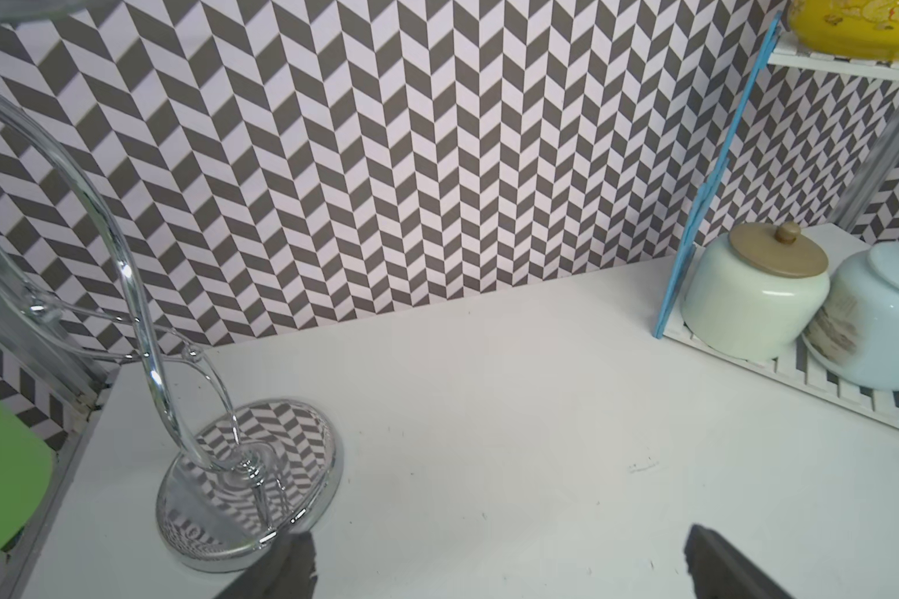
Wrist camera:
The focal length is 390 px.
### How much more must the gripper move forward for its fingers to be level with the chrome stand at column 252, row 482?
about 18.2 centimeters

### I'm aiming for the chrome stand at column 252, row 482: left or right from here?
left

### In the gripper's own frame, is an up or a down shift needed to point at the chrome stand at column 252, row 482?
down

